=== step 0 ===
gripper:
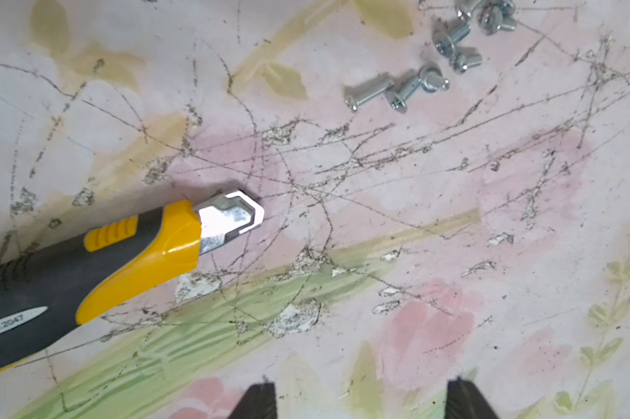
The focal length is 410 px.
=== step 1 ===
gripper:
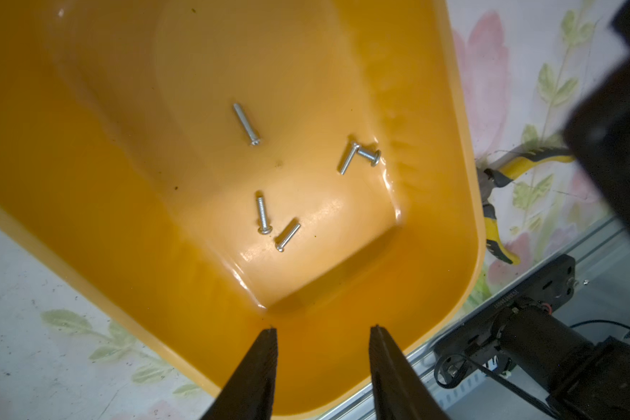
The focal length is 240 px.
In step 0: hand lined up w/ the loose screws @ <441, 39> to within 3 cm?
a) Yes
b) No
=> b
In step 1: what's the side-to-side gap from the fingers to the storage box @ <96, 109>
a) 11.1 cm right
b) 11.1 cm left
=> b
